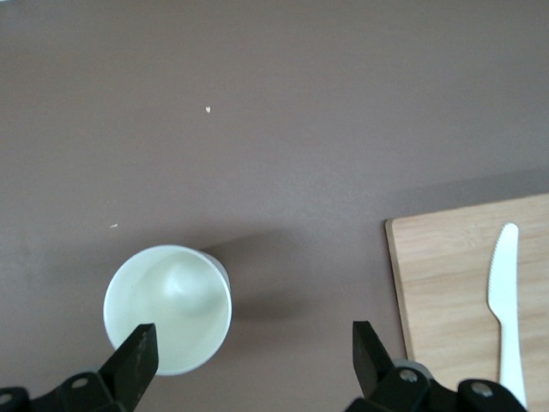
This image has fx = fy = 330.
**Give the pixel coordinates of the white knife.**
[505, 300]

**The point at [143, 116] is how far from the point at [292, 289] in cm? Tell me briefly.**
The point at [292, 289] and the point at [143, 116] sit about 19.5 centimeters from each other.

